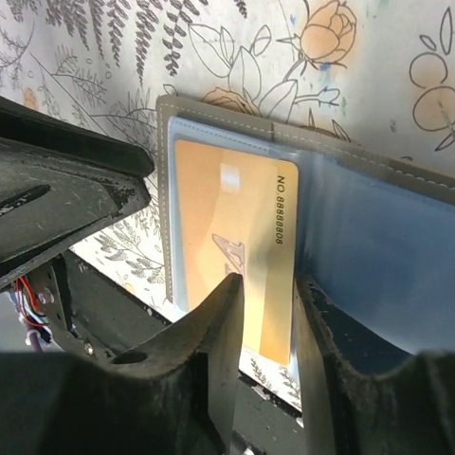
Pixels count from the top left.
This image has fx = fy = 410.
Q: fingertips to the gold-tan card located at column 237, row 185, forward component along the gripper's axis only?
(1) 90 mm
(2) 49 mm
(3) 27 mm
A: 3
Q: Distance, please: fingertips to the card holder located at column 438, row 274.
(1) 30 mm
(2) 8 mm
(3) 15 mm
(4) 59 mm
A: 4
Q: How far do I shift left or right to line up with the gold-tan card located at column 237, row 185?
A: left: 11 mm
